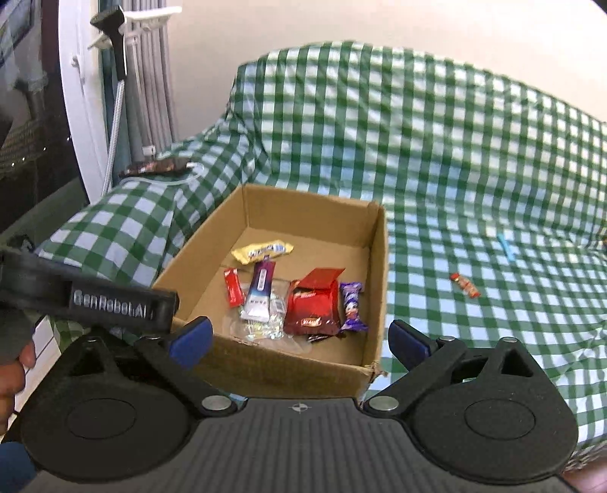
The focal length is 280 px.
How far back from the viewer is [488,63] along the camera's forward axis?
1.953ft

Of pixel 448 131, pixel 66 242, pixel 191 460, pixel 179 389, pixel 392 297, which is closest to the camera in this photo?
pixel 191 460

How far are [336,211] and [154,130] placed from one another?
0.85 m

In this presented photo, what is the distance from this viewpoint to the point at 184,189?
1.738ft

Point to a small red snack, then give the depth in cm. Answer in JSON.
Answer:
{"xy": [465, 285], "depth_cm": 50.9}

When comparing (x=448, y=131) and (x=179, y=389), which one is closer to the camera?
(x=179, y=389)

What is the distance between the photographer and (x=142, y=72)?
0.76 m

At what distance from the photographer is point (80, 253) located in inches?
13.27

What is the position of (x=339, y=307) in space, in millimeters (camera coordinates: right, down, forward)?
(59, 82, 429)

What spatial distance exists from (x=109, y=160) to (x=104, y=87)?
314 millimetres

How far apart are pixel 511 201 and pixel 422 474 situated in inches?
35.09

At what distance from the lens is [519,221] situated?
0.67 m

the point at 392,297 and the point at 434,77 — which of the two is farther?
the point at 434,77

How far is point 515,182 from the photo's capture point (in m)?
0.63

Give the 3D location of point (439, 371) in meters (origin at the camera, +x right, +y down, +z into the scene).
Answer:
(0.039, 0.033, 0.068)

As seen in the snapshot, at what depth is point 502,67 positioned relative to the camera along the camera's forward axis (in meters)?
0.58

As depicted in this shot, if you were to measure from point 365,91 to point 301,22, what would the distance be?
37.1 centimetres

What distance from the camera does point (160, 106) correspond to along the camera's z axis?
0.93m

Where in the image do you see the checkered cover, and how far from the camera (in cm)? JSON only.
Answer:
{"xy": [474, 159], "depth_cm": 65.1}
